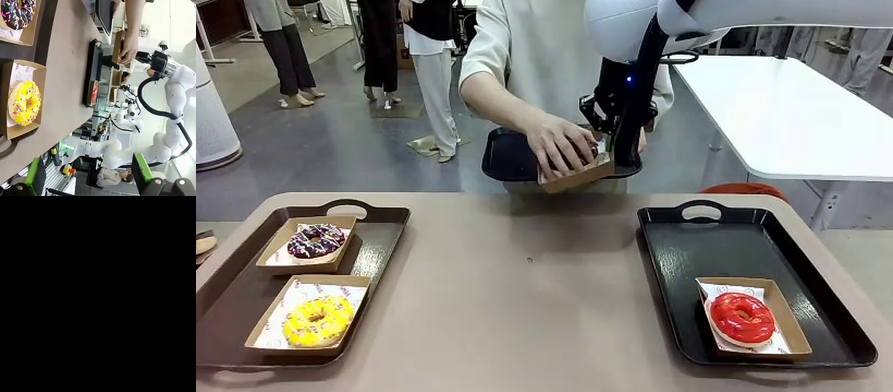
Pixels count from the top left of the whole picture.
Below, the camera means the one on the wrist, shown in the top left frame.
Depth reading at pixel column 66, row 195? I'd estimate 69.0 cm.
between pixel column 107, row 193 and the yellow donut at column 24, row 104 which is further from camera The more distant is pixel column 107, row 193.
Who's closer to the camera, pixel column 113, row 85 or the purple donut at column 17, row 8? Closer: the purple donut at column 17, row 8
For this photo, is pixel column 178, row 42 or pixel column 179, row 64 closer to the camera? That's pixel column 179, row 64.
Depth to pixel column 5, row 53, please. Roughly 27.4 cm.
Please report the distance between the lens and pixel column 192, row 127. It's about 318.3 cm away.
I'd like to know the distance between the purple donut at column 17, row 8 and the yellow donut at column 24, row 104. That's roughly 18.1 cm.
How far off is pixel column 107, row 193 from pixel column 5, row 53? Close to 422.9 cm.
